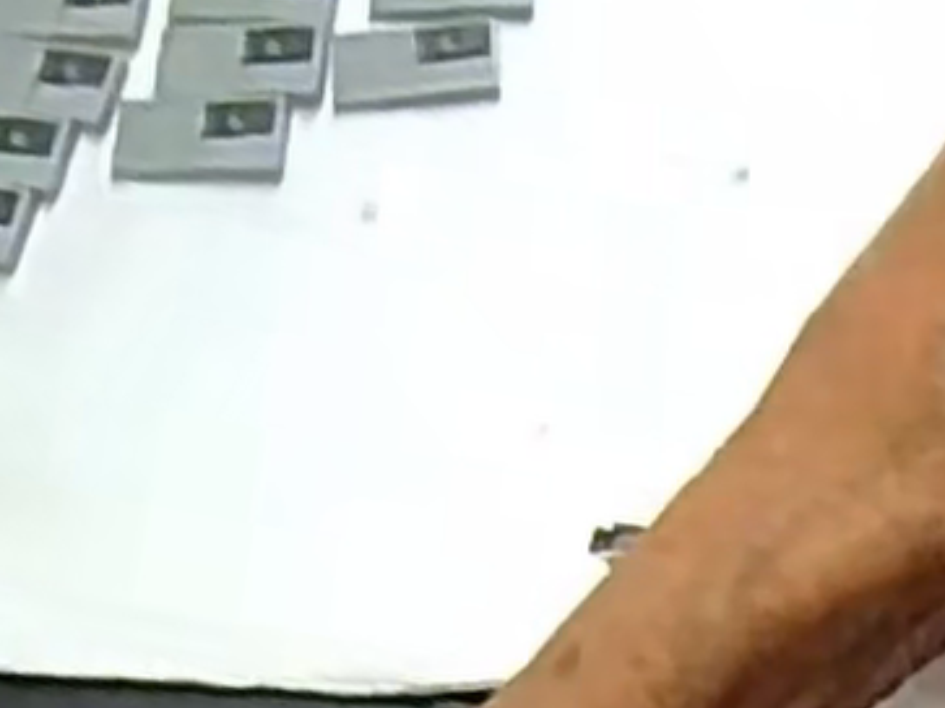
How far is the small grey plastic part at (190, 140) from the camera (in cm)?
29.8
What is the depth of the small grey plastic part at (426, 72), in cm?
30.4
